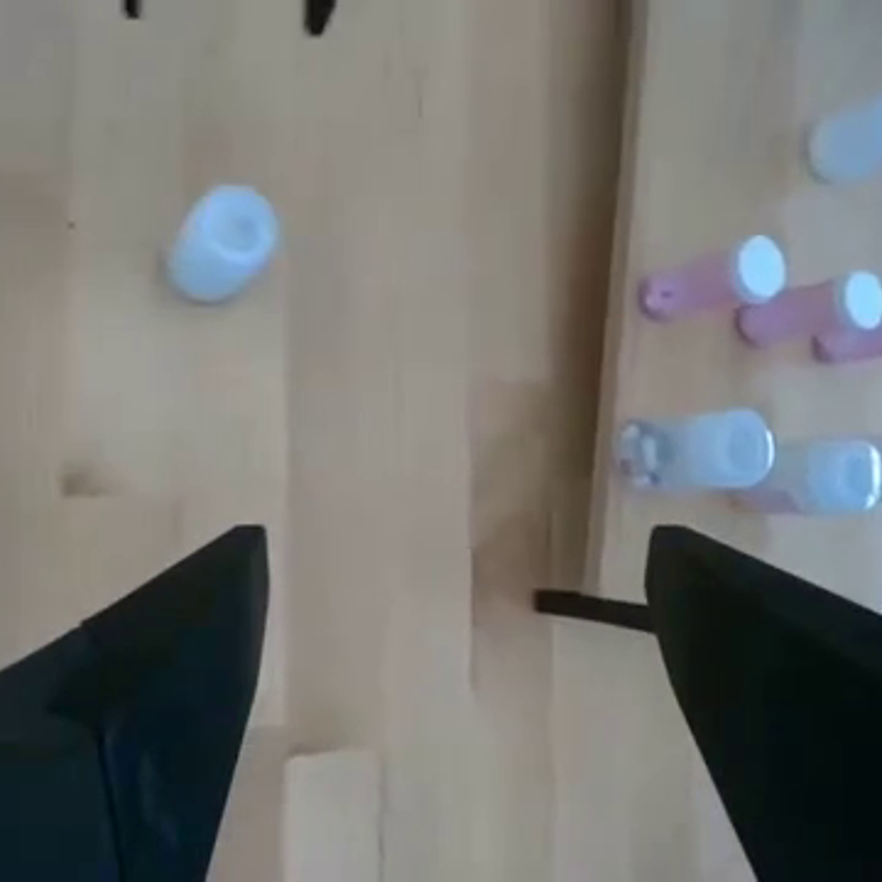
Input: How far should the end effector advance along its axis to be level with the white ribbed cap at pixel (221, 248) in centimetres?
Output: Along where the gripper points, the separation between its tips and the white ribbed cap at pixel (221, 248) is 19.8 cm.
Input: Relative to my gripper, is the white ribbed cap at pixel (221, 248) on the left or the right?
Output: Compared with the jaws, the white ribbed cap at pixel (221, 248) is off to the left.
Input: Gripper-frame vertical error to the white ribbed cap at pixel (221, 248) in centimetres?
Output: In the gripper's frame, the white ribbed cap at pixel (221, 248) sits relative to its pointing line, up or down, at 1.8 cm up.
